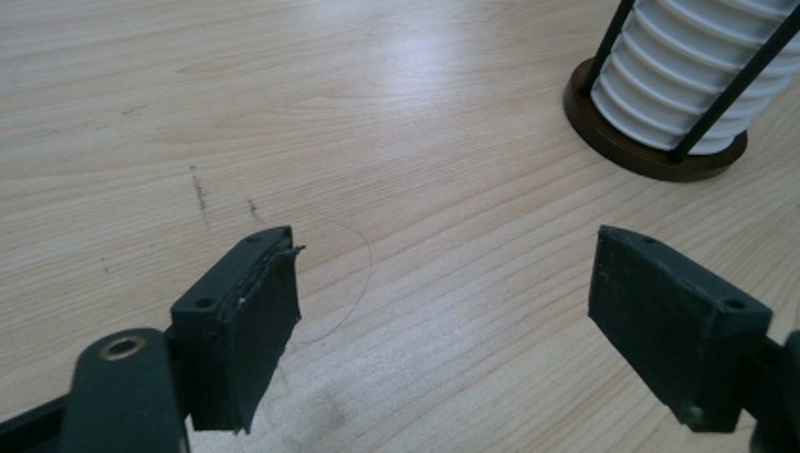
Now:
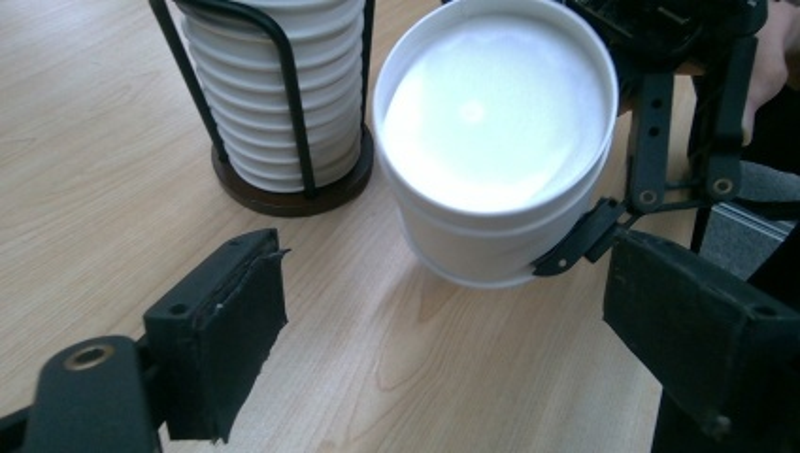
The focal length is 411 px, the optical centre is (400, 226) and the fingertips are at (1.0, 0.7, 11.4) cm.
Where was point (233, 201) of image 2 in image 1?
[578, 136]
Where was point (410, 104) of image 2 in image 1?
out of view
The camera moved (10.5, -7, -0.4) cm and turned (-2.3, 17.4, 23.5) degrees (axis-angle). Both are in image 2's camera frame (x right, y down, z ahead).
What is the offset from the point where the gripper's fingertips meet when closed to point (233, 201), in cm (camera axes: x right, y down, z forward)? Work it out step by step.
In image 1: (578, 136)
Lens distortion: small
Corrected for the turn = (578, 136) rotated by (2.3, -17.4, -23.5) degrees = (398, 89)
Shift in x = 398 - 233 = 165 px
Pixels from centre = 398 - 400 = -2 px
Depth = (focal length * move right - pixels from centre * move ahead) / shift = (411 * 10.5 - (-2) * (-0.4)) / 165 = (4315.5 - 0.8) / 165 = 4314.7 / 165 = 26.1 cm
Right of the camera = (x - centre x) * depth / focal length = (233 - 400) * 26.1 / 411 = -10.6 cm
Down from the camera = (y - centre y) * depth / focal length = (201 - 226) * 26.1 / 411 = -1.6 cm
From the fingertips = (right, down, depth) - fingertips = (-10.6, -1.6, 26.1) - (1.0, 0.7, 11.4) = (-11.6, -2.3, 14.7) cm
Would the fingertips close on that exact spot? no
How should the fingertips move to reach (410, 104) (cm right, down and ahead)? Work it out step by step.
In image 1: out of view, so can't triangulate
Depth ≈ 12.9 cm
Right of the camera = (x - centre x) * depth / focal length = (410 - 400) * 12.9 / 411 = 0.3 cm
Down from the camera = (y - centre y) * depth / focal length = (104 - 226) * 12.9 / 411 = -3.8 cm
From the fingertips = (right, down, depth) - fingertips = (0.3, -3.8, 12.9) - (1.0, 0.7, 11.4) = (-0.7, -4.5, 1.5) cm
Would the fingertips close on that exact spot? no
